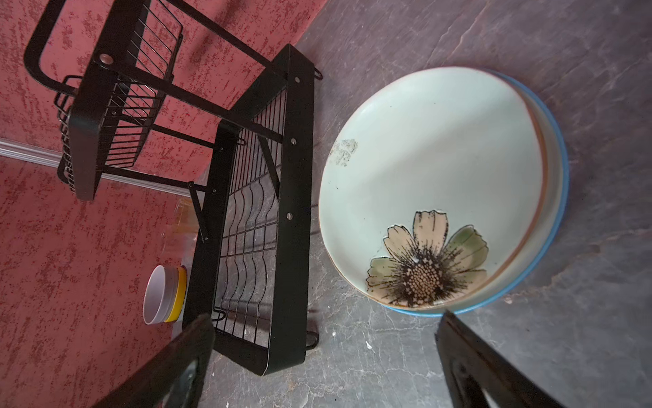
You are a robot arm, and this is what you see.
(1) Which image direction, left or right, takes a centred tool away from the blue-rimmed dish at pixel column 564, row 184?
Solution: left
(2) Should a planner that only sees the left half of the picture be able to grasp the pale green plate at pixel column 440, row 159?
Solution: no
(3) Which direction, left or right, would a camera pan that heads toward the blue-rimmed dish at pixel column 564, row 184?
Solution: right
